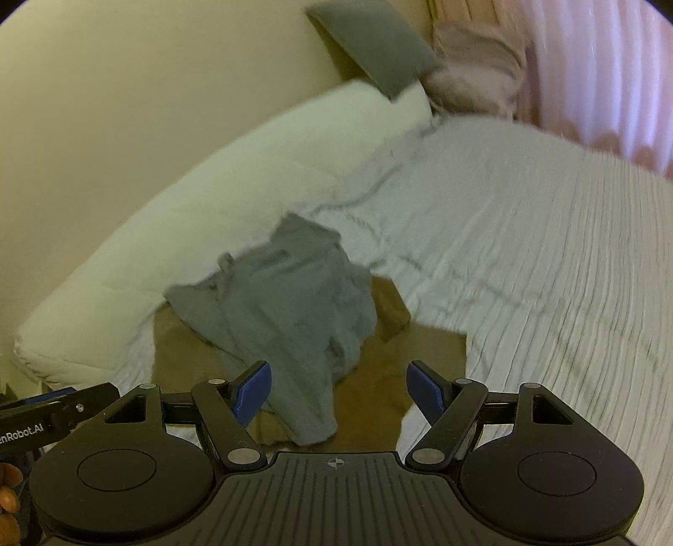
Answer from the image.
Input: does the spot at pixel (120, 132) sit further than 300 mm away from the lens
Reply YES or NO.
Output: YES
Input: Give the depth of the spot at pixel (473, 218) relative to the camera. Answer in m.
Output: Approximately 0.610 m
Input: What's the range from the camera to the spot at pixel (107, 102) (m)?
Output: Approximately 0.455 m
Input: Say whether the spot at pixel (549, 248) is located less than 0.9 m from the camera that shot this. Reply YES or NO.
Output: YES
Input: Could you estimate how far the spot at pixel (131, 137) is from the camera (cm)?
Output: Approximately 53.8 cm
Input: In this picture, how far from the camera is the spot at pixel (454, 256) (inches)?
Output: Approximately 21.7 in
